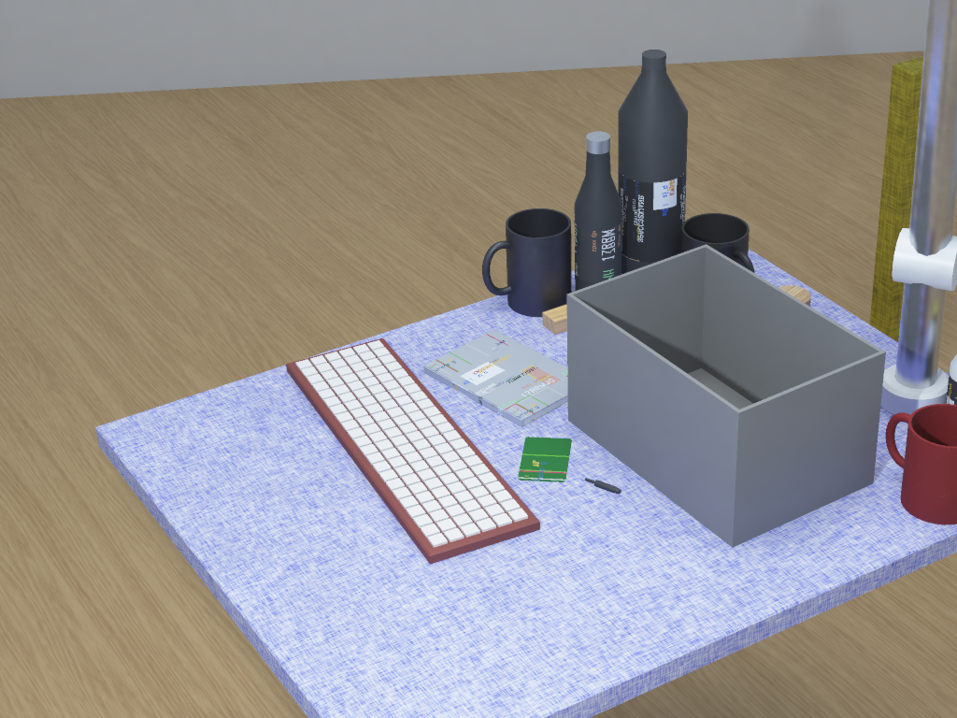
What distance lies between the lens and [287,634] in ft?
6.106

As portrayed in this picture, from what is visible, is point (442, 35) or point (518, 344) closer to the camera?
point (518, 344)

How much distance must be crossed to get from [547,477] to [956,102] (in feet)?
1.964

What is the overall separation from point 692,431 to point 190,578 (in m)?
1.623

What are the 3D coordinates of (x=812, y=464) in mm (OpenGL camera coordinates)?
(355, -112, -1971)

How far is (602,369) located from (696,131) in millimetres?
2940

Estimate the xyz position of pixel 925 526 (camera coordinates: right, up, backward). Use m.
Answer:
(0.477, -0.179, -1.977)

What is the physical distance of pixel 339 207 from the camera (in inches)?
181.25

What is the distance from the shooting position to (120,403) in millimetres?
3866

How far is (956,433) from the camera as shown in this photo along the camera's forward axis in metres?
2.009

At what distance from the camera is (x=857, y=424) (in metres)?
1.985

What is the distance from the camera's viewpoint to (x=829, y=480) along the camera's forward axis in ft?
6.560

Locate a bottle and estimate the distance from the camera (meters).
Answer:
(597, 218), 2.321 meters

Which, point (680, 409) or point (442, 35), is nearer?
point (680, 409)

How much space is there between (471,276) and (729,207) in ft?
2.303

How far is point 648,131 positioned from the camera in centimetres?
231.5

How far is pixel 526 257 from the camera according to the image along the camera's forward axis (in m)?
2.338

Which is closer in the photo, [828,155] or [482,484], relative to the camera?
[482,484]
